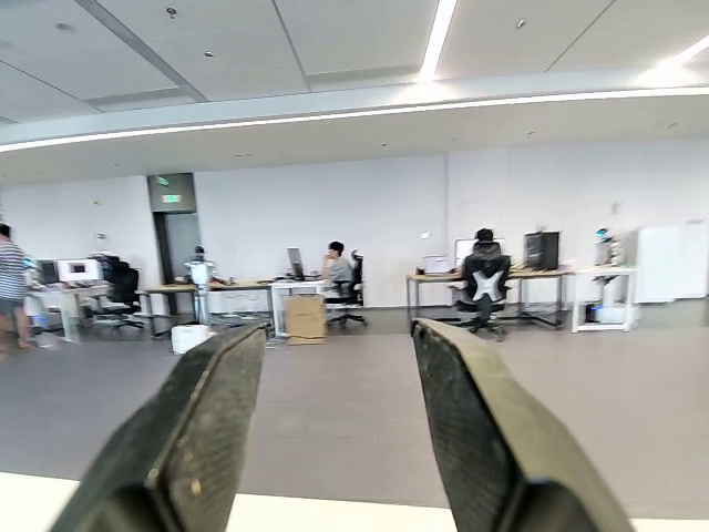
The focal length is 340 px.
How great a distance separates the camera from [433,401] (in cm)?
8.0

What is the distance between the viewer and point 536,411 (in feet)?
0.20

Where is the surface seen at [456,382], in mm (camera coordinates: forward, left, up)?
(69, -23, -18)

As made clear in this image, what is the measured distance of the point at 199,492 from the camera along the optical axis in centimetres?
6.6

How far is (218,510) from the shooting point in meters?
0.07

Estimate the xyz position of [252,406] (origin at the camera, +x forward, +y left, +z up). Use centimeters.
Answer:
(8.7, 2.5, -2.8)

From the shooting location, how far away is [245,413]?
81mm

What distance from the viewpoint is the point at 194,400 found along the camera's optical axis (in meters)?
0.07

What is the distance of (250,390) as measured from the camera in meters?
0.09

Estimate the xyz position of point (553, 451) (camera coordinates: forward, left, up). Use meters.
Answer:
(0.054, -0.033, -0.025)

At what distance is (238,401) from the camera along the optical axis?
78 millimetres

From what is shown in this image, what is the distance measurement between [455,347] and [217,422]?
0.05m

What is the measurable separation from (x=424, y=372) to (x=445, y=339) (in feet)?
0.05

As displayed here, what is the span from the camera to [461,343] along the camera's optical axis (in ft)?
0.25
